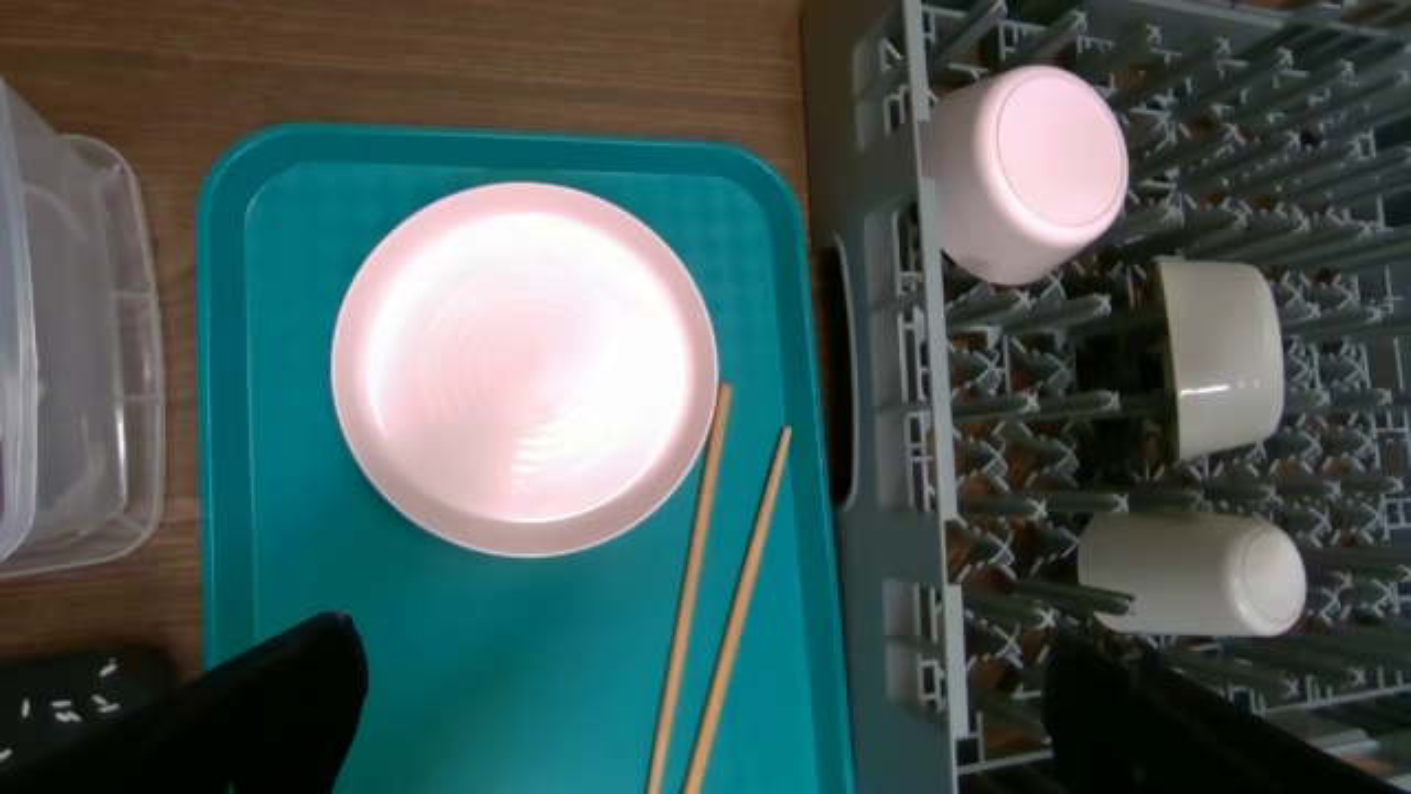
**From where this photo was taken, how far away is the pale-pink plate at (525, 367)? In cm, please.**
Its depth is about 36.9 cm.

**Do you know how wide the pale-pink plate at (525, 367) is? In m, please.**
Around 0.188 m across.

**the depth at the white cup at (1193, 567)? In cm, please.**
Maybe 36.2 cm.

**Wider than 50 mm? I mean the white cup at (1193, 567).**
yes

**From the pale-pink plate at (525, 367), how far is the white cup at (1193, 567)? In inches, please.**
Straight line: 14.0 in.

